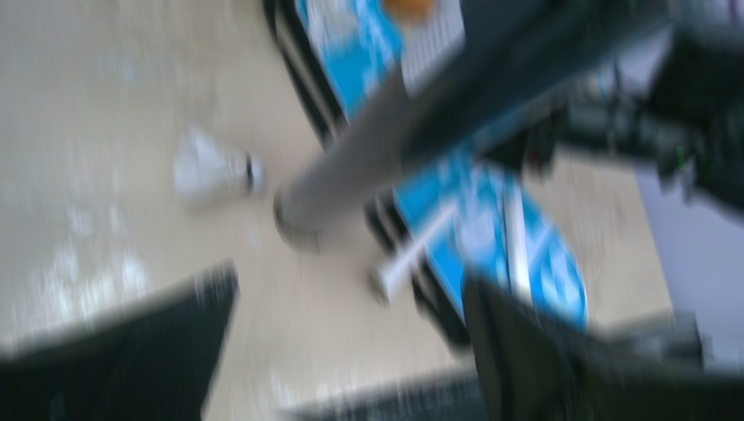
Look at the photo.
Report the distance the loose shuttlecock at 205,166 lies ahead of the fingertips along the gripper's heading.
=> 17.9 centimetres.
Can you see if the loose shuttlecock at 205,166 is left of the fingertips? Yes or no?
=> Yes.
